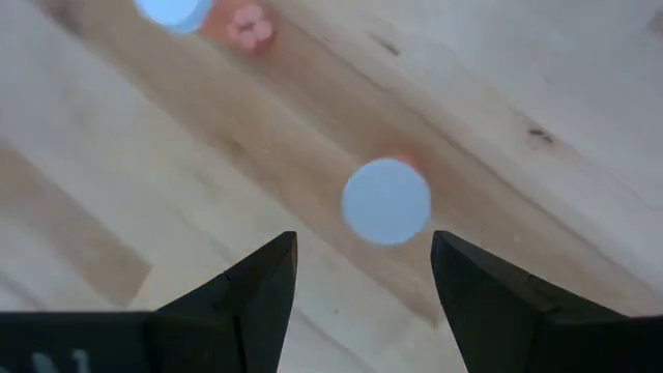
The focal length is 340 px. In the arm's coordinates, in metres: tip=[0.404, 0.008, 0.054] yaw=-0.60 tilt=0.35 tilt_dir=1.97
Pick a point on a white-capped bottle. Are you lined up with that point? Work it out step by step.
White-capped bottle: at (385, 202)
Where the gripper would land: (368, 243)
Error right in the image ≈ 0.006 m
Error up in the image ≈ 0.015 m
Image right, in the arm's axes = (cos(yaw), sin(yaw)) = (cos(-0.60), sin(-0.60)) = (0.825, -0.565)
Image up, in the arm's axes = (-sin(yaw), cos(yaw)) = (0.565, 0.825)
Move = error right · image right + error up · image up = 0.006 · (0.825, -0.565) + 0.015 · (0.565, 0.825) = (0.013, 0.009) m
Target = tip + move = (0.404, 0.008) + (0.013, 0.009) = (0.417, 0.017) m
Length of the move = √(0.013² + 0.009²) = 0.016 m
Lined up (within 0.02 m)? 0.016 < 0.02, so yes
